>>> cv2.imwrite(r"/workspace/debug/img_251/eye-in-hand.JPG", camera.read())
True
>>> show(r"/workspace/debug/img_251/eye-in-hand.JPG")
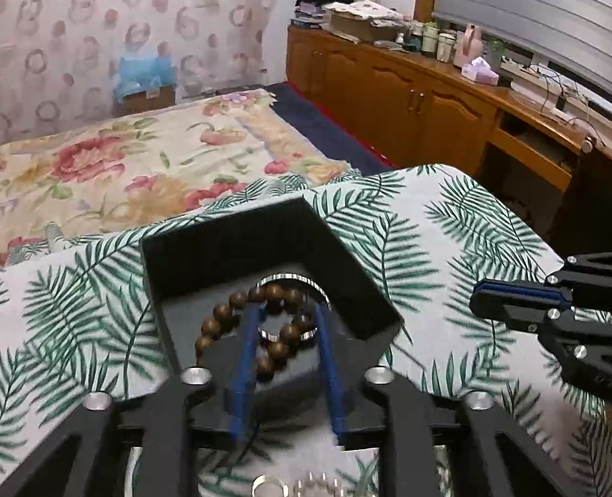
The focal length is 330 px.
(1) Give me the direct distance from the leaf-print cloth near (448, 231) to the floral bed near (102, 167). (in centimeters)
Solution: 96.5
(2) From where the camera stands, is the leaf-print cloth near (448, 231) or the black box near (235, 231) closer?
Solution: black box
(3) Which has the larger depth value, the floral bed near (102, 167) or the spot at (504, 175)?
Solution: spot at (504, 175)
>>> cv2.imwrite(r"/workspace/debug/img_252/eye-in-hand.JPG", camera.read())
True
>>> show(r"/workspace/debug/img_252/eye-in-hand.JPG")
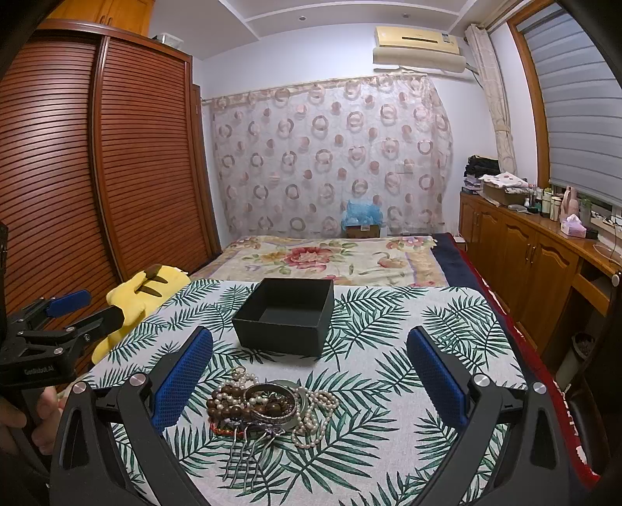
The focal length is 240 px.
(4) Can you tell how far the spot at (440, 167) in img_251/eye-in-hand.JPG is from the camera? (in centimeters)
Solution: 43.2
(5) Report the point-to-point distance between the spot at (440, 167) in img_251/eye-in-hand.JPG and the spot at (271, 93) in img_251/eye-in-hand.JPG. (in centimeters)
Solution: 112.1
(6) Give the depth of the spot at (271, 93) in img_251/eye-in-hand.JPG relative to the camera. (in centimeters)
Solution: 133.5
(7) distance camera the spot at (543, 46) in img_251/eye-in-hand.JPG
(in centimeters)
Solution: 104.7
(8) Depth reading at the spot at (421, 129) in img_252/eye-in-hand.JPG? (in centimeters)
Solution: 175.1
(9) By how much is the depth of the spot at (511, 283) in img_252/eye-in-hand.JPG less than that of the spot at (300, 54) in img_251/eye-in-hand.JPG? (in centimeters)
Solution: 75.5
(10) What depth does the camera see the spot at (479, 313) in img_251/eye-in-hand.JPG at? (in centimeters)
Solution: 16.5
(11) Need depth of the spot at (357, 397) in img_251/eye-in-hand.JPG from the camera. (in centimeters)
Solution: 7.8
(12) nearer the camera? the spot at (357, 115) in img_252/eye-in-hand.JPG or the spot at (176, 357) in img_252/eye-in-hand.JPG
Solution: spot at (176, 357) in img_252/eye-in-hand.JPG
